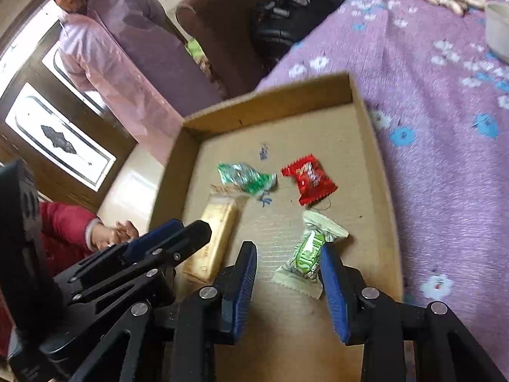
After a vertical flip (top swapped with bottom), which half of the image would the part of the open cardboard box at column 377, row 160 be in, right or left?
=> Right
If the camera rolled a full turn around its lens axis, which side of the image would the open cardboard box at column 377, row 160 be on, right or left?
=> Right
